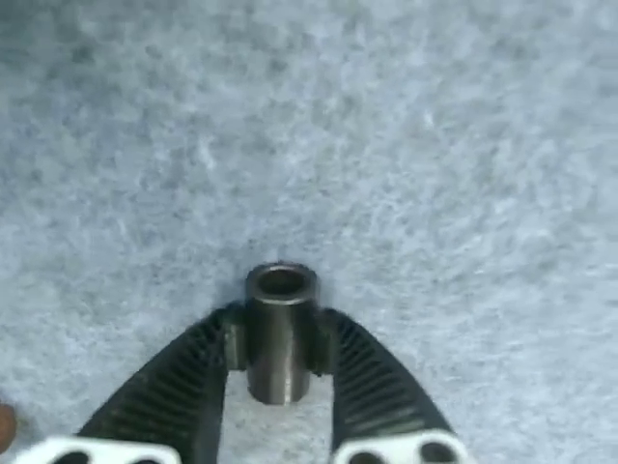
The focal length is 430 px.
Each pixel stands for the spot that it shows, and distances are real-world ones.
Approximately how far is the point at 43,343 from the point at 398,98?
0.122 meters

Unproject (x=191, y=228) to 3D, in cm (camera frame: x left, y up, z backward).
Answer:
(3.2, 0.1, -11.1)

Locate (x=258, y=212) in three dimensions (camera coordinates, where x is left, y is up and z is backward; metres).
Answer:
(0.014, 0.005, -0.108)

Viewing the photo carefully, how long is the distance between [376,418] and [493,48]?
77 mm

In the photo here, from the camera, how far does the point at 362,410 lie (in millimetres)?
85

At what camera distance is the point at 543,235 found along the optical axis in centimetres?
10.8

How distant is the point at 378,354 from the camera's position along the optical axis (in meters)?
0.100

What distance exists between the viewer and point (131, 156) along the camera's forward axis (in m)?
0.103

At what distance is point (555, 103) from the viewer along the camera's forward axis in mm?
94

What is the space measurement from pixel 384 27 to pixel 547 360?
101mm

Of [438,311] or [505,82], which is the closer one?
[505,82]

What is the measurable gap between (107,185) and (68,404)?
81 mm

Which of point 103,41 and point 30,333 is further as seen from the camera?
point 30,333

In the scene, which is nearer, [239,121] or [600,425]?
[239,121]

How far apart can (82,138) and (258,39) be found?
0.047 meters

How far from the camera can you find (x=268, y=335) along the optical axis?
10.8cm

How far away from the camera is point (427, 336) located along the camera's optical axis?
124mm

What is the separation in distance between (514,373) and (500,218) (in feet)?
0.168

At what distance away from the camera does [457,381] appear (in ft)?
0.429

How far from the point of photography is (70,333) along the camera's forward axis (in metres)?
0.128

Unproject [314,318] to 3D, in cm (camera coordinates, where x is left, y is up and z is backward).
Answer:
(0.0, -2.2, -11.1)
